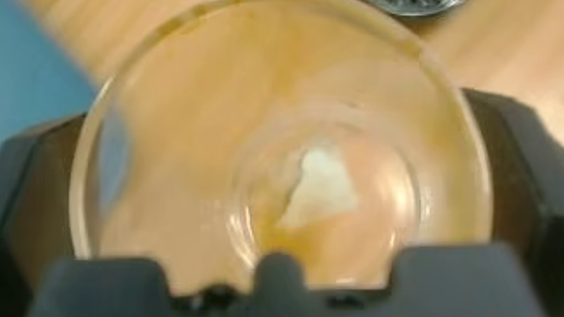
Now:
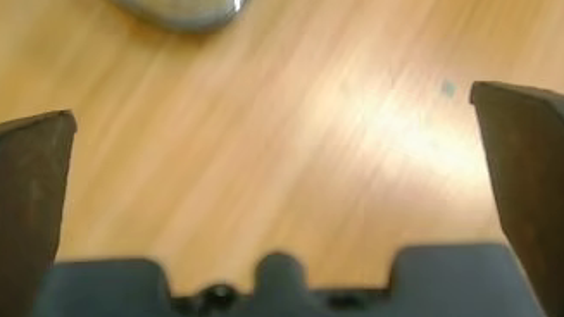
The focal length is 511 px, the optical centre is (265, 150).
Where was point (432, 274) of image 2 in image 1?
on the gripper
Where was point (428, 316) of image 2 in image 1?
on the gripper
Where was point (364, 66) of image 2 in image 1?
out of view
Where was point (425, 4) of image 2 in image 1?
out of view
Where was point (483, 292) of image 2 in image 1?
on the gripper
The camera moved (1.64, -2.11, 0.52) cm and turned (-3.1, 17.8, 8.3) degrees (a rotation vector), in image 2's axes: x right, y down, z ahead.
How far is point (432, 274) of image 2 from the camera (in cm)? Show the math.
Same point in image 1: it moves with the camera, so can't triangulate
Estimated depth ~ 5.4 cm
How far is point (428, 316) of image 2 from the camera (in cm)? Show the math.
Same point in image 1: it moves with the camera, so can't triangulate
Estimated depth ~ 5.0 cm
